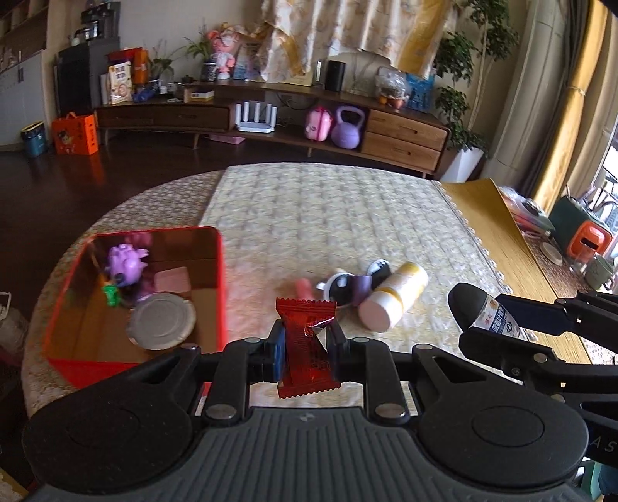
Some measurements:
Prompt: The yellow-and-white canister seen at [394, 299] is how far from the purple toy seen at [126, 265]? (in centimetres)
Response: About 30.9 centimetres.

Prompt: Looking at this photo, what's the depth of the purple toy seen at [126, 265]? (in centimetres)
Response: About 28.6 centimetres.

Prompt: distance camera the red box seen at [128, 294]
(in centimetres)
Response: About 30.8 centimetres.

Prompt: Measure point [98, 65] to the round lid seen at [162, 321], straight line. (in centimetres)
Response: About 232.5 centimetres.

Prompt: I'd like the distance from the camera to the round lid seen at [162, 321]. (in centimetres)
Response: About 25.7 centimetres.

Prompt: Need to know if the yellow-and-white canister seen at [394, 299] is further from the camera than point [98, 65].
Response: No.

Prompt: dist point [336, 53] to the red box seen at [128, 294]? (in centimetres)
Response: About 176.7 centimetres.

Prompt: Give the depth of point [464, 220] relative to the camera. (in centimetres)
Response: About 57.3 centimetres.

